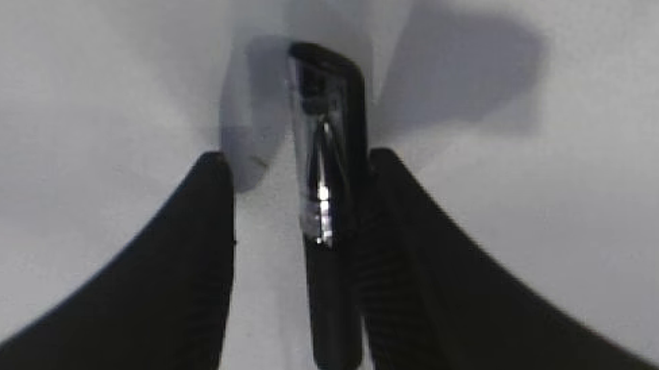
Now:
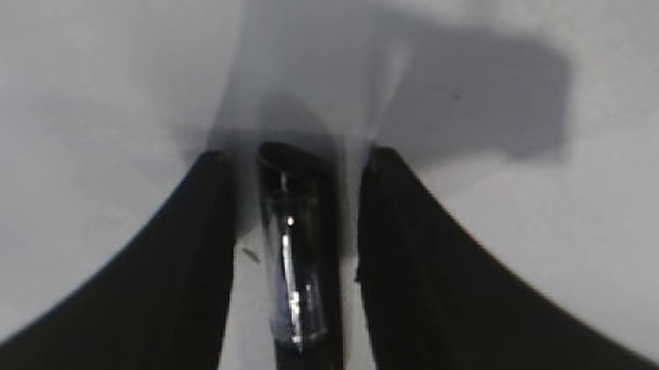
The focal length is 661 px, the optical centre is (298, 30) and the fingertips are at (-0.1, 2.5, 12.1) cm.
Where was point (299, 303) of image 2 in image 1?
[328, 199]
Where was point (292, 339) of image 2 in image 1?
[321, 234]
